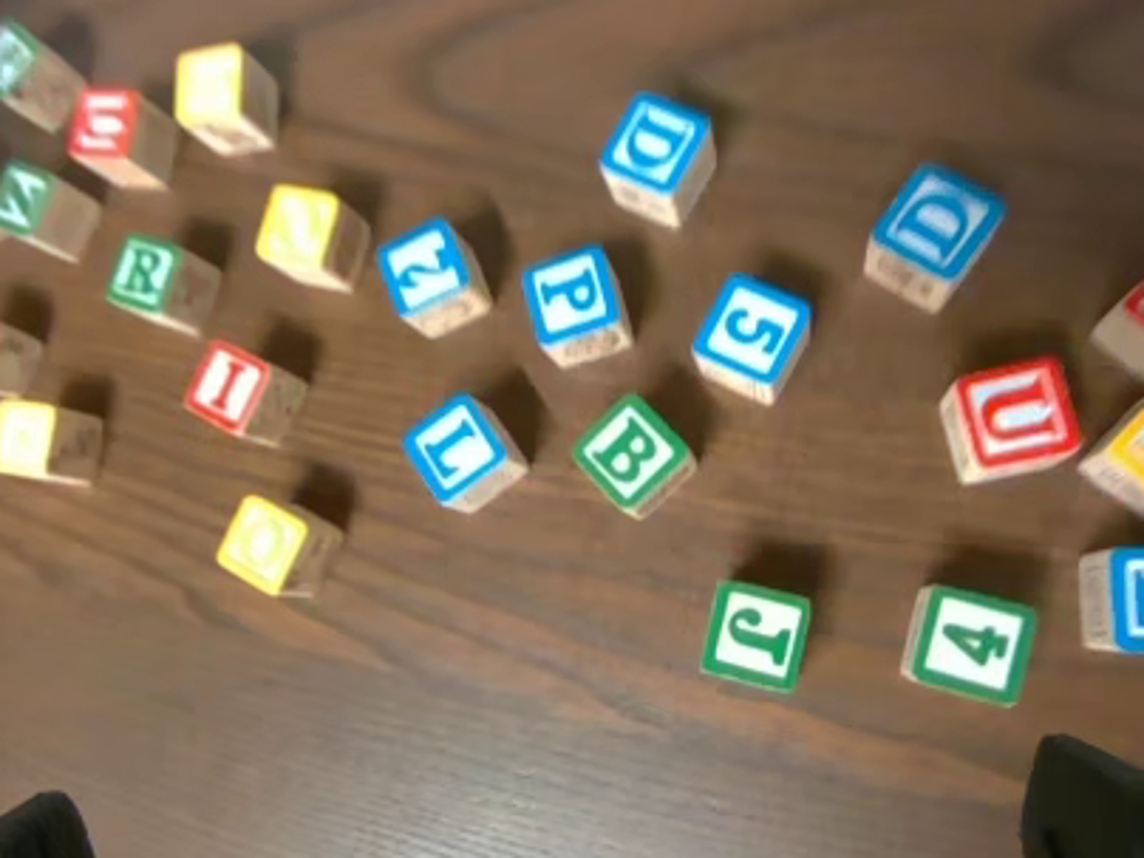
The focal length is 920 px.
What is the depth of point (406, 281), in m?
0.342
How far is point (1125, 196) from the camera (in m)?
0.305
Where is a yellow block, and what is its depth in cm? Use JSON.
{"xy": [267, 533], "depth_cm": 34.6}
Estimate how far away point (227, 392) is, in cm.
35.8
